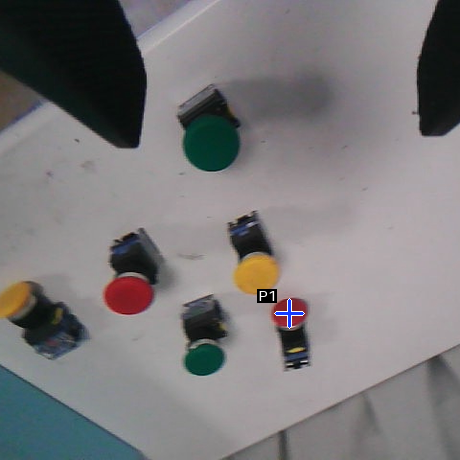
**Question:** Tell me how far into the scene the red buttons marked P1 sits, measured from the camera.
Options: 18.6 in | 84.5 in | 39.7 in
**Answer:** 18.6 in

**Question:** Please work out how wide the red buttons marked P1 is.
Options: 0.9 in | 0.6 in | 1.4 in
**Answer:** 1.4 in

